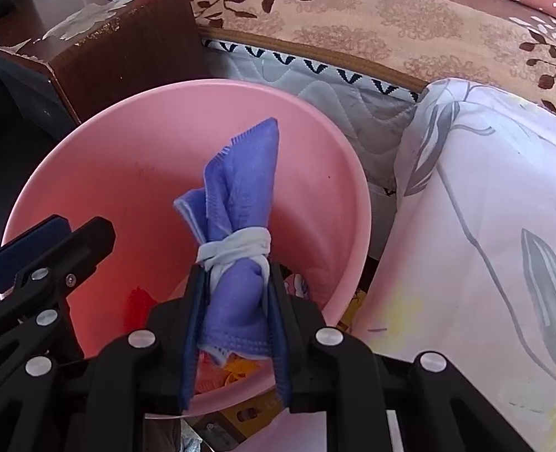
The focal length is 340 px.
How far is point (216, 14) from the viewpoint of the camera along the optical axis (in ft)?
1.218

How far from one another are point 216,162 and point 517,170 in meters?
0.213

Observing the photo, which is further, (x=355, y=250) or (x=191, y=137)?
(x=191, y=137)

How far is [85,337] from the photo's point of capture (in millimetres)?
221

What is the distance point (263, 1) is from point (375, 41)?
0.525ft

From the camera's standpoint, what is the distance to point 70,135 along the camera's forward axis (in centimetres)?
21.3

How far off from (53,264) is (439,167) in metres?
0.227

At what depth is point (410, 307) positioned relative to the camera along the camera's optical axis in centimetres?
16.3

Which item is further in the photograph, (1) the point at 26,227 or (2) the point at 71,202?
(2) the point at 71,202

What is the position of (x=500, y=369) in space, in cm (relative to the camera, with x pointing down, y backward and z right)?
(7.9, -14.2, 12.0)

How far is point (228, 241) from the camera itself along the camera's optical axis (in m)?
0.112

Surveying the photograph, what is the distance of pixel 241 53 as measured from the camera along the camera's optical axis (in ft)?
1.249

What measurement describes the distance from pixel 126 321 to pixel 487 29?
48.0 centimetres

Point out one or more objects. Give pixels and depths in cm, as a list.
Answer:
- white flowered cloth (515,311): 15.7 cm
- bin (149,156): 26.6 cm

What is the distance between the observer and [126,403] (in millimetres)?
57

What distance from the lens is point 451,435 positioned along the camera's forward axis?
0.176 ft

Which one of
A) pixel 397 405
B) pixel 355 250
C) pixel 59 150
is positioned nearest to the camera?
pixel 397 405

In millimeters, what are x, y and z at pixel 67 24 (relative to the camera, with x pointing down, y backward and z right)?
(-223, -279, -231)
